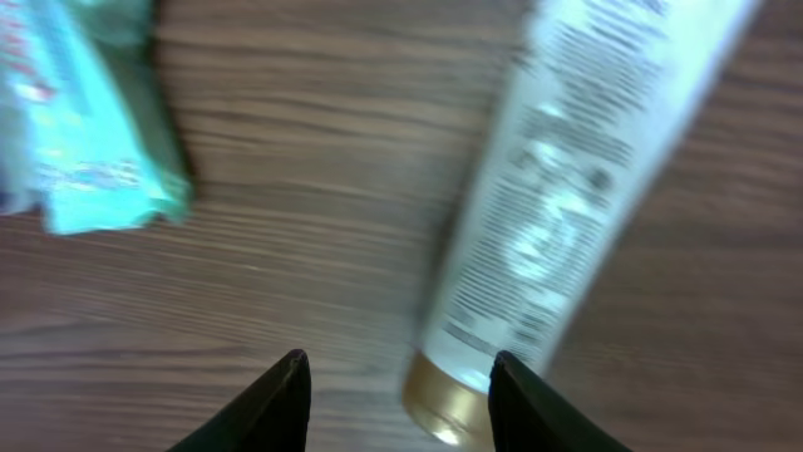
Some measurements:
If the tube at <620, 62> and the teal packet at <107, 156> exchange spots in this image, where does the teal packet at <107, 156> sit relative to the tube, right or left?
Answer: Right
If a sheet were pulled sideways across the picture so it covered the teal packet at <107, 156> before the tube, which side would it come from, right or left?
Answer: Left
